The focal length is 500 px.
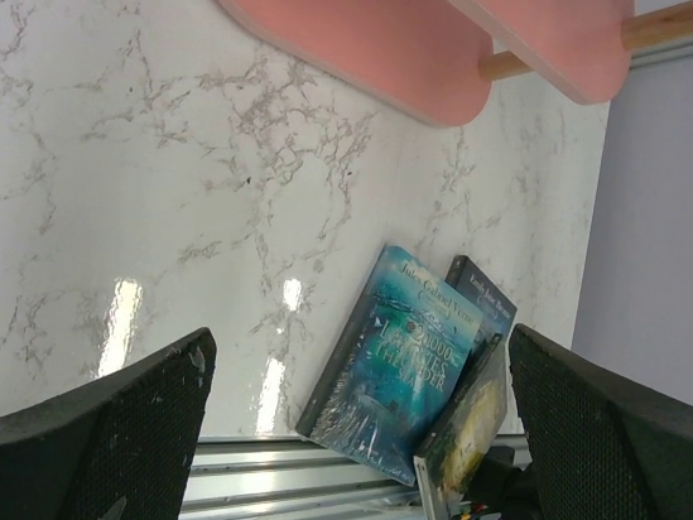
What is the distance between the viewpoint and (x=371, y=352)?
1.653ft

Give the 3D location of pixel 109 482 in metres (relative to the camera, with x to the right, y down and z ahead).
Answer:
(-0.043, 0.041, 0.090)

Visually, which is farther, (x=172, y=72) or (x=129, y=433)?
(x=172, y=72)

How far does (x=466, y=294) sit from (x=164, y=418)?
53.9 cm

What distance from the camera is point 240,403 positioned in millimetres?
444

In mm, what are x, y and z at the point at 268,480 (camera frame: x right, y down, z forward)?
(-74, 209, 465)

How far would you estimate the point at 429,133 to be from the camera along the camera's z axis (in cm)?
58.9

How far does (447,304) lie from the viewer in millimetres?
562

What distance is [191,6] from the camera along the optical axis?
39.8 centimetres

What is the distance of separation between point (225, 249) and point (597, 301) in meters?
0.734

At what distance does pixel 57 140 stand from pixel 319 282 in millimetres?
251

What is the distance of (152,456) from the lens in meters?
0.107

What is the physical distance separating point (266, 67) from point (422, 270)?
25.9 cm

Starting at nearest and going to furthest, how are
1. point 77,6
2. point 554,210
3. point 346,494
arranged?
1. point 77,6
2. point 346,494
3. point 554,210

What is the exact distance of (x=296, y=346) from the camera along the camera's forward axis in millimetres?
480

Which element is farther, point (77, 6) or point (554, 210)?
point (554, 210)

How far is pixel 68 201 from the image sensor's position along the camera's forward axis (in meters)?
0.349

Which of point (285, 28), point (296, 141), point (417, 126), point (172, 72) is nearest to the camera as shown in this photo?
point (172, 72)

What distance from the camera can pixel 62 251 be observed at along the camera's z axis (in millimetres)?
348

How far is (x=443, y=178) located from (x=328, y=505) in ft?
1.303

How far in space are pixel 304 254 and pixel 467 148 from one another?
288mm

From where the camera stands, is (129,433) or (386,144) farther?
(386,144)

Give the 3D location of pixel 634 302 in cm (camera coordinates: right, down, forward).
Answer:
(50.5, 7.4, 84.3)
